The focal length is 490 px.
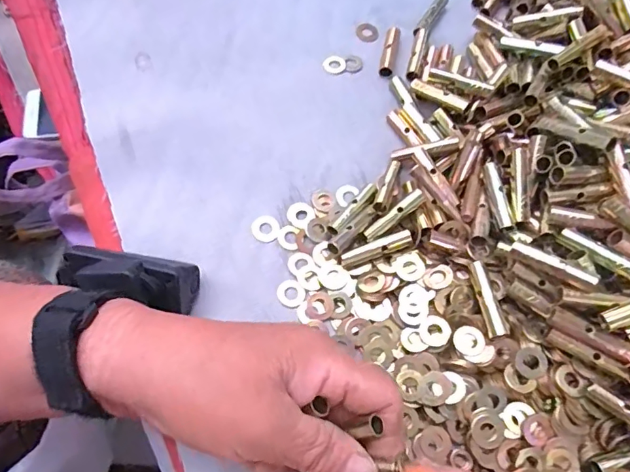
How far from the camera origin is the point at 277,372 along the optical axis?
195 millimetres

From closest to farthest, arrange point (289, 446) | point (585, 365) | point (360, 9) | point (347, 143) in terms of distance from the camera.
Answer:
point (289, 446), point (585, 365), point (347, 143), point (360, 9)

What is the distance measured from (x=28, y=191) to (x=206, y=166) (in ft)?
0.626

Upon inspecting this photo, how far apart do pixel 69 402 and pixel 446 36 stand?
1.166 feet

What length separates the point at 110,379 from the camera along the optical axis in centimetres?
19.2

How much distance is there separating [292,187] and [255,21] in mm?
147

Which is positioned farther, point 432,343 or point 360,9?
point 360,9

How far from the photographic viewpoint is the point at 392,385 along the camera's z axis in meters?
0.217

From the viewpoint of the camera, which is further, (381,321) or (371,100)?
(371,100)

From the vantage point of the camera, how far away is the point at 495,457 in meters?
0.251

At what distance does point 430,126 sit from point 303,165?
0.089 metres

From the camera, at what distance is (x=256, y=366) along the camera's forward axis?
19.2 cm

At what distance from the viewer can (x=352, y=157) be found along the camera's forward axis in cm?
33.3

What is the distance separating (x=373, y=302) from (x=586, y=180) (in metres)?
0.135

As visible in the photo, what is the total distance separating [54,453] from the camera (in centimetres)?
30.0

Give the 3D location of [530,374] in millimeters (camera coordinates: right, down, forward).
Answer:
(115, 74, 263)

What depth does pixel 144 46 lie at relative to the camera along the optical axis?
0.340 metres

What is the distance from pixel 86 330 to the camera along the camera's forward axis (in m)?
0.199

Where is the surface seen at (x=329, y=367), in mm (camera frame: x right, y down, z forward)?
(6, 56, 204)

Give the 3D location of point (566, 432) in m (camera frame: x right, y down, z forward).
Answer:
(0.131, 0.103, 0.256)

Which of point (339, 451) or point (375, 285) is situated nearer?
point (339, 451)

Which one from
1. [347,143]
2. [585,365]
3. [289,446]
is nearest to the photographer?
[289,446]

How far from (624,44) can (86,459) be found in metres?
0.470
